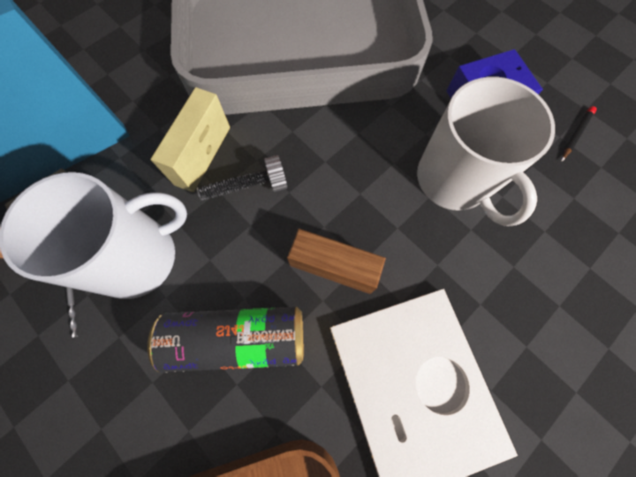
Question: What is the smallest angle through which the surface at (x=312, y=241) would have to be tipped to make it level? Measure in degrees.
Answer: 0

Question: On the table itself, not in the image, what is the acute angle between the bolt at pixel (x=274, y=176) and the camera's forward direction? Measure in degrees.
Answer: 73

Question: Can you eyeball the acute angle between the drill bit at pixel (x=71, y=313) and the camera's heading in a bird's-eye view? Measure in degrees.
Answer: 19

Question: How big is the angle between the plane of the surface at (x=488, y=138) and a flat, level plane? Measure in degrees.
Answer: 88

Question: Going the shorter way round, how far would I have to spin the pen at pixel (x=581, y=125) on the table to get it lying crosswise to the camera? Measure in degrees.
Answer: 53

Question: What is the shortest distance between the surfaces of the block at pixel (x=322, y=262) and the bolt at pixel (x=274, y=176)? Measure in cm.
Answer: 5.9

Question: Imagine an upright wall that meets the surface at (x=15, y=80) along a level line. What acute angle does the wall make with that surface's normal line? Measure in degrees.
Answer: 90

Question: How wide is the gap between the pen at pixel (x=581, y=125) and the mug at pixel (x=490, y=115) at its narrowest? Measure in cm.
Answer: 8.7

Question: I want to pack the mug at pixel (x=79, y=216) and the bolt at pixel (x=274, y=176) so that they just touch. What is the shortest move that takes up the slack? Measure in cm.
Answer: 2.8

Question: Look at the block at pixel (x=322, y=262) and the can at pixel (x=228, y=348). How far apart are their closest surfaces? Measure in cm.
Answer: 4.0

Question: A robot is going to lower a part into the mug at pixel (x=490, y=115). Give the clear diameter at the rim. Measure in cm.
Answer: 8.8

